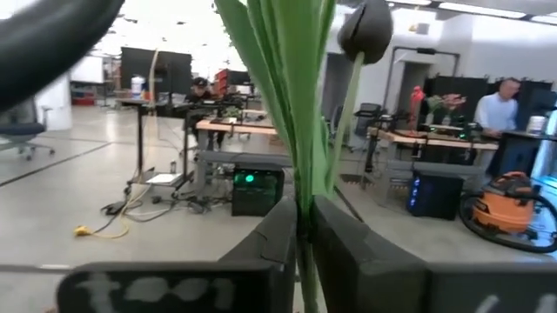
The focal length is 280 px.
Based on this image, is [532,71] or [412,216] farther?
[532,71]

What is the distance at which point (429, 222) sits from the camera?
3009mm

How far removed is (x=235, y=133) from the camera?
2.77 metres

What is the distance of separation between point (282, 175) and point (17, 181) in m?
2.79

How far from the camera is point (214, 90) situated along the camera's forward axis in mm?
3330

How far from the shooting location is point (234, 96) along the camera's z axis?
3.17 metres

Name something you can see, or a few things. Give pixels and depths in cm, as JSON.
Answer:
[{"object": "black tulip", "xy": [365, 31], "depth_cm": 17.0}]

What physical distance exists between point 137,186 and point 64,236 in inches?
38.80

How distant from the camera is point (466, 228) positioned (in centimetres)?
292.4

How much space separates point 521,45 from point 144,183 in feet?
16.53

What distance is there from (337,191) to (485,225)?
159.6cm

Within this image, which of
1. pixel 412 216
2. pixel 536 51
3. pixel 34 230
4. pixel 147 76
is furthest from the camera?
pixel 536 51

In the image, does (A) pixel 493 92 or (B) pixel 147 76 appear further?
(A) pixel 493 92

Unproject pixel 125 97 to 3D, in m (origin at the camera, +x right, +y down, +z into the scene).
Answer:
(-1.508, -0.598, 2.734)

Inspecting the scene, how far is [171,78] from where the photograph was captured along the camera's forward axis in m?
2.77

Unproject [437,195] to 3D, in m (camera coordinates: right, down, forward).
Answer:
(1.691, 0.390, 3.017)

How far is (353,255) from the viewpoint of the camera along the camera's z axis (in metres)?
0.06

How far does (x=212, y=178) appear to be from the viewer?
10.136ft
